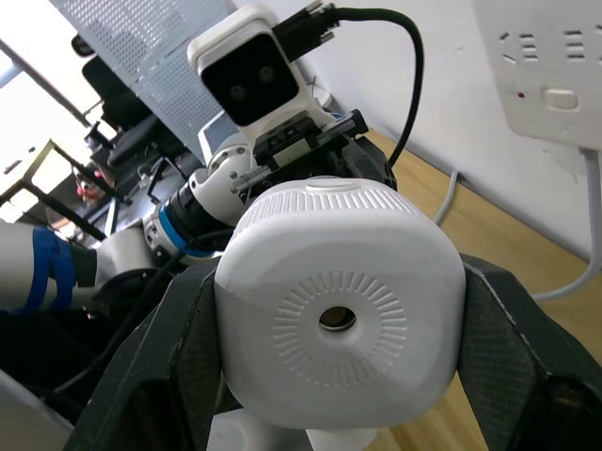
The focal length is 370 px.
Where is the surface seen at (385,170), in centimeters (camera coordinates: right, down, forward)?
(4.0, -2.5, 17.3)

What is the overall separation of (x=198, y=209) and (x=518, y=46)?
0.236 meters

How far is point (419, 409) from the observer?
8.9cm

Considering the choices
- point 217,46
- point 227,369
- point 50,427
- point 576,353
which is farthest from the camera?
point 50,427

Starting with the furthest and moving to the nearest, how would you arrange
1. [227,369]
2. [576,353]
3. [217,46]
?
[217,46] > [227,369] > [576,353]

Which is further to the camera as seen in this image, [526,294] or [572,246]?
[572,246]

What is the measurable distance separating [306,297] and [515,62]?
0.692 feet

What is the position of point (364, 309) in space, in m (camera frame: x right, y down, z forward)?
(0.014, 0.020, 0.083)

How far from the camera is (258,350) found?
0.279 ft

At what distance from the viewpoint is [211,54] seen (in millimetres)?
173

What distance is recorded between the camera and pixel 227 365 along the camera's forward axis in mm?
87

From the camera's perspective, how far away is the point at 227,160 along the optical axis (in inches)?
10.83

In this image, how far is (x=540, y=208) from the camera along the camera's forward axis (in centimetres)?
35.9

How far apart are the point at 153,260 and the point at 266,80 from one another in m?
0.199

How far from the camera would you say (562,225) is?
1.123ft

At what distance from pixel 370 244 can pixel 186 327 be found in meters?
0.040

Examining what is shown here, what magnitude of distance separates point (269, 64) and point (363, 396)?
154 mm

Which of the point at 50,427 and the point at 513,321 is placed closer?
the point at 513,321

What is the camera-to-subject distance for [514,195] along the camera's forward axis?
392 mm

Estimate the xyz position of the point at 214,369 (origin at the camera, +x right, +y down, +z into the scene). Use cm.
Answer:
(-1.9, 3.3, 8.2)

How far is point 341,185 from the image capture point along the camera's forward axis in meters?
0.096

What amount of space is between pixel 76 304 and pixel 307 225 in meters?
0.301
